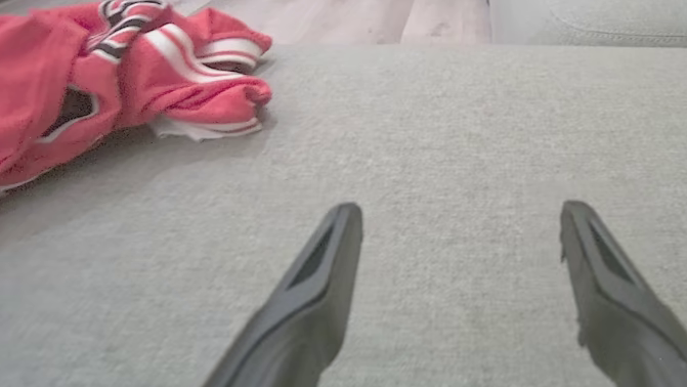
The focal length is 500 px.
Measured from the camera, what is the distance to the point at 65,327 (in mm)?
204

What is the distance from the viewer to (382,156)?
25.7 centimetres

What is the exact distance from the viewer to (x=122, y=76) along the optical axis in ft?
0.89

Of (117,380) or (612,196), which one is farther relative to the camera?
(612,196)

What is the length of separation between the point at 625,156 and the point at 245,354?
0.22m

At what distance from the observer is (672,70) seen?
0.31m

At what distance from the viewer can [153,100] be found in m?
0.28

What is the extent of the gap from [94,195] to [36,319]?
0.07 metres

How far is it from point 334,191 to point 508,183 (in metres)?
0.08

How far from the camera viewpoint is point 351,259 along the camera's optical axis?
0.10m

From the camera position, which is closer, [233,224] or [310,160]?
[233,224]

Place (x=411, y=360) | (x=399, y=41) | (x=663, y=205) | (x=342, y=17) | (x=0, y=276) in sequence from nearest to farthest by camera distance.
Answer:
1. (x=411, y=360)
2. (x=663, y=205)
3. (x=0, y=276)
4. (x=399, y=41)
5. (x=342, y=17)

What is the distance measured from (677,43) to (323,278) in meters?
0.59

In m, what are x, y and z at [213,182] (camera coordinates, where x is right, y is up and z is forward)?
(-0.060, 0.005, 0.260)

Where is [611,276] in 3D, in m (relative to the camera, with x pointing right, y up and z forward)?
(0.044, -0.014, 0.076)

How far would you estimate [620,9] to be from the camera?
0.54 meters

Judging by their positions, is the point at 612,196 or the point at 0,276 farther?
the point at 0,276

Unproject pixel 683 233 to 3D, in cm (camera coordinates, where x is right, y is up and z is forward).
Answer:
(13.9, -1.7, 18.3)

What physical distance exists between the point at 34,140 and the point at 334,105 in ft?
0.48

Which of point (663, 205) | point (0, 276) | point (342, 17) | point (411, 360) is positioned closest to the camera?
point (411, 360)

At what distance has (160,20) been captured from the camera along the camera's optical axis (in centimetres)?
30.0

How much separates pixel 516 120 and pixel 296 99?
0.14m

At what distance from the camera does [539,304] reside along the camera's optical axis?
17.2cm
